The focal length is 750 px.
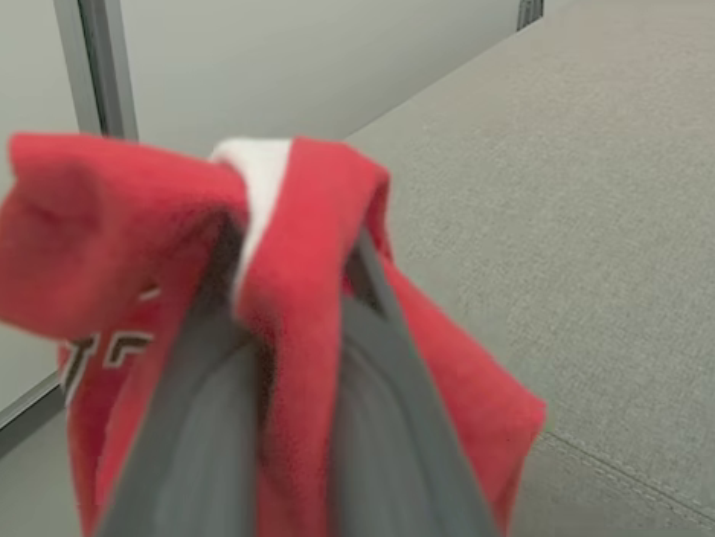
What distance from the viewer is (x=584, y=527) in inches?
16.78

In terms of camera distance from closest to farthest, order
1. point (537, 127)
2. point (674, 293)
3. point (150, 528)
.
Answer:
point (150, 528) < point (674, 293) < point (537, 127)

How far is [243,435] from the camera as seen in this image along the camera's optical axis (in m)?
0.07

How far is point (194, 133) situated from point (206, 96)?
0.153 ft

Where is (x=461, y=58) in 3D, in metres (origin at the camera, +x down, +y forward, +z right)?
(-0.400, 1.394, 0.199)

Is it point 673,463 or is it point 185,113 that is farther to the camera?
point 185,113

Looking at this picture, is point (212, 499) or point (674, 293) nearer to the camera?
point (212, 499)

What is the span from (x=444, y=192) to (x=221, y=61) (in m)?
0.41

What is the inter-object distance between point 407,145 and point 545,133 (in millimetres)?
119

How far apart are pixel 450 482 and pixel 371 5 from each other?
1096 millimetres

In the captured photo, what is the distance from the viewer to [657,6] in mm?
938

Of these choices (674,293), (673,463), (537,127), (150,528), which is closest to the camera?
(150,528)

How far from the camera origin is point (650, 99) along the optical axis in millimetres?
695

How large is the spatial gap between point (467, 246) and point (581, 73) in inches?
12.66

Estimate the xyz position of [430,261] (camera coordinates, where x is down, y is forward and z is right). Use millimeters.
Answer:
(-6, 528, 51)

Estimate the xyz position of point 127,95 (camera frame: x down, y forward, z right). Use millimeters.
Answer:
(-184, 765, -246)

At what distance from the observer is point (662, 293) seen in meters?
0.49

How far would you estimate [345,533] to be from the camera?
66 mm

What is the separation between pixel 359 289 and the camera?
0.09 metres

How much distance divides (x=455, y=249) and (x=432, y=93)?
309mm

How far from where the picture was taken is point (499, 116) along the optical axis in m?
0.69

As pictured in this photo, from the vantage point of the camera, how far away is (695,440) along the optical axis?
1.370 ft

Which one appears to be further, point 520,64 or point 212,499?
point 520,64
